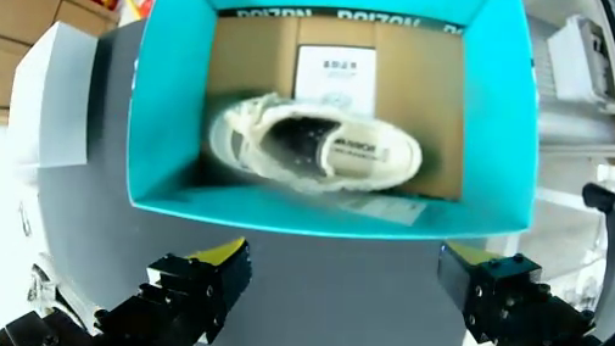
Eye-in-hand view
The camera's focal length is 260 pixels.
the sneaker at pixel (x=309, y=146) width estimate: 8.5 centimetres
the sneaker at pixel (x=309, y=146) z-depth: 26.9 centimetres
